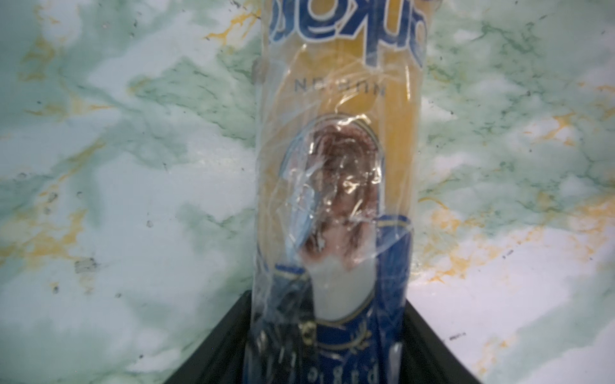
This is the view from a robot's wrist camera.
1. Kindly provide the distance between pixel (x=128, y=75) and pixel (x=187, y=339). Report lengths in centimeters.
11.1 cm
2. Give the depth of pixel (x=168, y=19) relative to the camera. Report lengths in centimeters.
9.1 cm
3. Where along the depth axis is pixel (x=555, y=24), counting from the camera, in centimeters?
10.3 cm
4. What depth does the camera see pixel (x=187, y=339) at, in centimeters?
9.7 cm
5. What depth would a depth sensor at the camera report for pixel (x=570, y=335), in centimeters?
11.0 cm
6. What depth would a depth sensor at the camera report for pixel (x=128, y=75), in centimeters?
9.1 cm
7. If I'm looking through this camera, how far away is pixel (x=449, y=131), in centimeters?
10.1 cm
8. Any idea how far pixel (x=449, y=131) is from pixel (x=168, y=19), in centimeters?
13.2 cm
